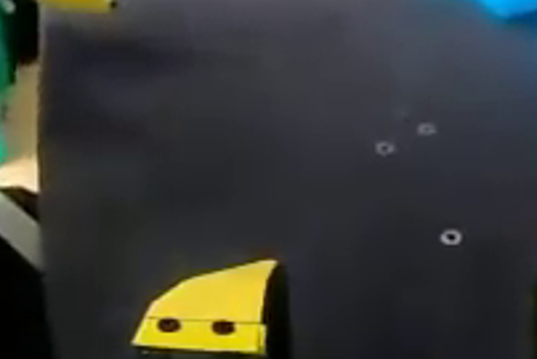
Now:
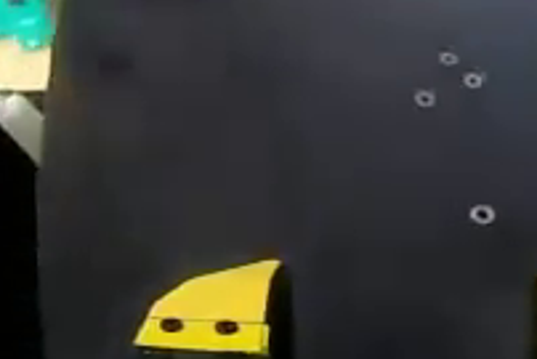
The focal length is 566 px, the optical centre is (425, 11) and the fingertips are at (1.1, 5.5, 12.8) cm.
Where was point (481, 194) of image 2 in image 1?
[448, 221]
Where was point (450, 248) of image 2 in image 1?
[428, 266]
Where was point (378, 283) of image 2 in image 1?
[369, 298]
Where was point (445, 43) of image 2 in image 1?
[396, 100]
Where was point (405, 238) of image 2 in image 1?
[386, 260]
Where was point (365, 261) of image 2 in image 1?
[354, 282]
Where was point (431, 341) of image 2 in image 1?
[426, 343]
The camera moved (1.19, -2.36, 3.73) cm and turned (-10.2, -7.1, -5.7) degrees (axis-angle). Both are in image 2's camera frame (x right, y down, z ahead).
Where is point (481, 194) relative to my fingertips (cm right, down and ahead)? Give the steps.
In image 1: (448, 221)
Lens distortion: small
With the camera's turn undone = (448, 221) rotated by (10.2, 7.1, 5.7) degrees = (501, 119)
Disparity in y = 119 − 194 = -75 px
Pixels from centre = 119 − 11 = 108 px
Depth = (focal length × move down − pixels from centre × move ahead) / disparity = (566 × (-2.36) − 108 × 3.73) / (-75) = (-1335.76 − 402.84) / (-75) = -1738.6 / (-75) = 23.2 cm
Right of the camera ≈ 2.4 cm
Down from the camera ≈ 7.8 cm
From the fingertips = (right, down, depth) − fingertips = (2.4, 7.8, 23.2) − (1.1, 5.5, 12.8) = (1.3, 2.3, 10.4) cm
Between the fingers? no
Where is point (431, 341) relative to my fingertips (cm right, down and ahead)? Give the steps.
In image 1: (426, 343)
Lens distortion: noticeable, but triangulation still works here
With the camera's turn undone = (426, 343) rotated by (10.2, 7.1, 5.7) degrees = (468, 222)
Disparity in y = 222 − 341 = -119 px
Pixels from centre = 222 − 11 = 211 px
Depth = (focal length × move down − pixels from centre × move ahead) / disparity = (566 × (-2.36) − 211 × 3.73) / (-119) = (-1335.76 − 787.03) / (-119) = -2122.79 / (-119) = 17.8 cm
Right of the camera ≈ 0.2 cm
Down from the camera ≈ 11.8 cm
From the fingertips = (right, down, depth) − fingertips = (0.2, 11.8, 17.8) − (1.1, 5.5, 12.8) = (-0.9, 6.3, 5.0) cm
Between the fingers? no
